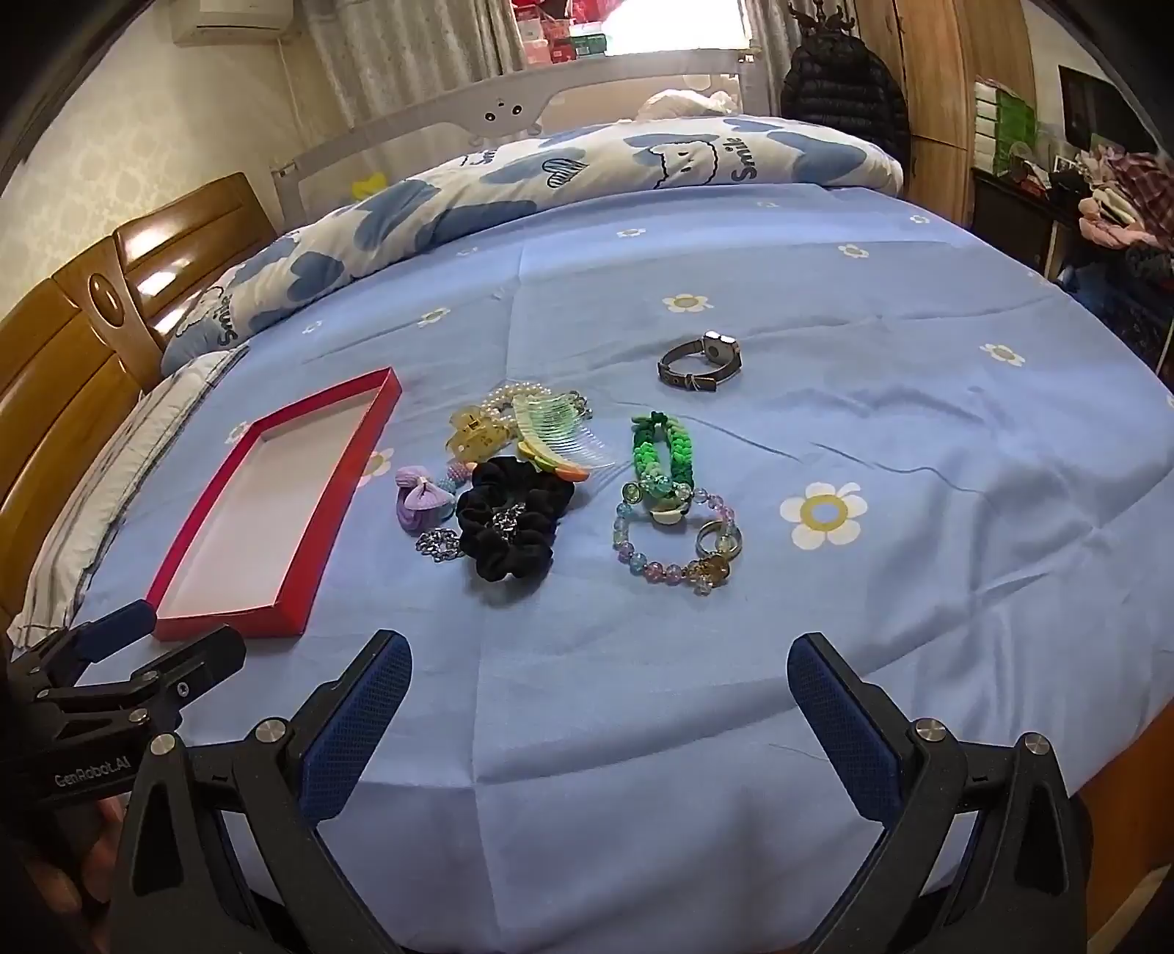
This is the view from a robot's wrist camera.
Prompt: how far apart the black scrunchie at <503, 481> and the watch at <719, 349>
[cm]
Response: Close to 20.5 centimeters.

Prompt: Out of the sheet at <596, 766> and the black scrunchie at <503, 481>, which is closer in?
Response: The sheet is closer.

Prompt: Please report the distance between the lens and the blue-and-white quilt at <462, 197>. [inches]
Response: Close to 30.2 inches.

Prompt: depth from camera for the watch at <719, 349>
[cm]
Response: The camera is 33.7 centimeters from the watch at <719, 349>.

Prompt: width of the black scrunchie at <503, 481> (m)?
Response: Roughly 0.056 meters.

